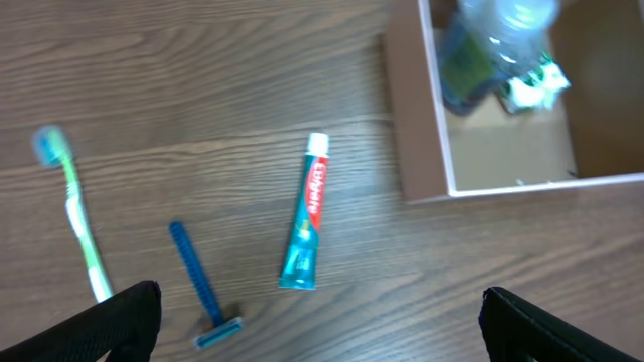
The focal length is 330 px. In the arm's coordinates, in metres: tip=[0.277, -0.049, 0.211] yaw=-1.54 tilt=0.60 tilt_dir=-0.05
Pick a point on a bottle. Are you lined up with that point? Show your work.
Bottle: pixel (493, 45)
Where the gripper would land if it went straight down: (309, 250)
Error right in the image ≈ 0.130 m
Error up in the image ≈ 0.153 m
Image right, in the arm's axes = (cos(yaw), sin(yaw)) = (cos(-1.54), sin(-1.54)) = (0.031, -1.000)
Image up, in the arm's axes = (-sin(yaw), cos(yaw)) = (1.000, 0.031)
Move = error right × image right + error up × image up = 0.130 × (0.031, -1.000) + 0.153 × (1.000, 0.031) = (0.157, -0.125) m
Goal = tip + move = (0.277, -0.049) + (0.157, -0.125) = (0.434, -0.174) m
Distance to move = √(0.157² + (-0.125)²) = 0.201 m
Lined up (within 0.02 m)? 0.201 ≥ 0.02, so no
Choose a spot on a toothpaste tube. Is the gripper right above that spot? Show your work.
Toothpaste tube: pixel (298, 272)
Where the gripper would land if it went straight down: (309, 250)
Error right in the image ≈ -0.010 m
Error up in the image ≈ -0.020 m
Image right, in the arm's axes = (cos(yaw), sin(yaw)) = (cos(-1.54), sin(-1.54)) = (0.031, -1.000)
Image up, in the arm's axes = (-sin(yaw), cos(yaw)) = (1.000, 0.031)
Move = error right × image right + error up × image up = -0.010 × (0.031, -1.000) + (-0.020) × (1.000, 0.031) = (-0.020, 0.009) m
Goal = tip + move = (0.277, -0.049) + (-0.020, 0.009) = (0.257, -0.040) m
Distance to move = √((-0.020)² + 0.009²) = 0.022 m
Lined up (within 0.02 m)? 0.022 ≥ 0.02, so no
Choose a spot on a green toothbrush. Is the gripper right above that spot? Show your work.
Green toothbrush: pixel (52, 149)
Where the gripper would land if it went straight down: (309, 250)
Error right in the image ≈ -0.240 m
Error up in the image ≈ 0.089 m
Image right, in the arm's axes = (cos(yaw), sin(yaw)) = (cos(-1.54), sin(-1.54)) = (0.031, -1.000)
Image up, in the arm's axes = (-sin(yaw), cos(yaw)) = (1.000, 0.031)
Move = error right × image right + error up × image up = -0.240 × (0.031, -1.000) + 0.089 × (1.000, 0.031) = (0.082, 0.243) m
Goal = tip + move = (0.277, -0.049) + (0.082, 0.243) = (0.359, 0.194) m
Distance to move = √(0.082² + 0.243²) = 0.256 m
Lined up (within 0.02 m)? 0.256 ≥ 0.02, so no
